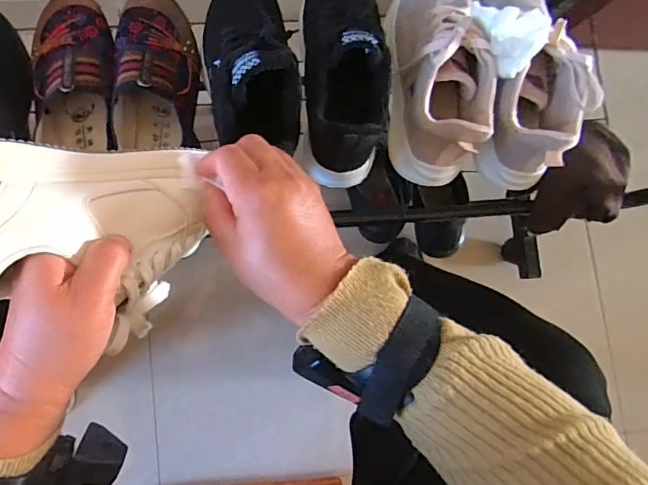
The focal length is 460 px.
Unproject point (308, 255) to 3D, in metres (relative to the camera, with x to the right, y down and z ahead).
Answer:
(-0.011, 0.008, 0.270)

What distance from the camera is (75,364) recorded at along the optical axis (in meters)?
0.231

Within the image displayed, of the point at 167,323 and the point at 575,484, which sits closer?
the point at 575,484

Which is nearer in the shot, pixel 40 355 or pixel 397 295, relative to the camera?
pixel 40 355

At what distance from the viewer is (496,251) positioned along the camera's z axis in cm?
87.4

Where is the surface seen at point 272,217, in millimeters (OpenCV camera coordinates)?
(-31, -14, 264)

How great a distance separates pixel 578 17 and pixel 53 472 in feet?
3.024

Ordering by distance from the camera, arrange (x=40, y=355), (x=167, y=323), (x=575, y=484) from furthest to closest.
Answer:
(x=167, y=323)
(x=575, y=484)
(x=40, y=355)

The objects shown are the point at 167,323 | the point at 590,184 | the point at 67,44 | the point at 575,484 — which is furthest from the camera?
the point at 167,323

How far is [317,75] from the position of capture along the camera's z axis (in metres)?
0.429

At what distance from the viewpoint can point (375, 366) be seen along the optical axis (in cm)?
27.7

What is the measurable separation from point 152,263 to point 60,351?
0.269ft

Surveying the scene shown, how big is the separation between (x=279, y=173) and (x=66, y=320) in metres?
0.143

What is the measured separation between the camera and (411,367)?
10.82 inches

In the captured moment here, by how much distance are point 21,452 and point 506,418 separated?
261 millimetres

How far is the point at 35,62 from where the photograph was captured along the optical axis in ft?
1.395

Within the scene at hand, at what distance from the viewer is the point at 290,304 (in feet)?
0.906

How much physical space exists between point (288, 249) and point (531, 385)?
0.162m

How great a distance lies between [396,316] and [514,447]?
0.296 ft

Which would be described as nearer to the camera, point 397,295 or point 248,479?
point 397,295

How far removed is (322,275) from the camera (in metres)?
0.272

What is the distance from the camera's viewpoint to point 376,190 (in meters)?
0.734

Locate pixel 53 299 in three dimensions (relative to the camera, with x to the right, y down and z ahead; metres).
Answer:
(-0.139, 0.029, 0.220)
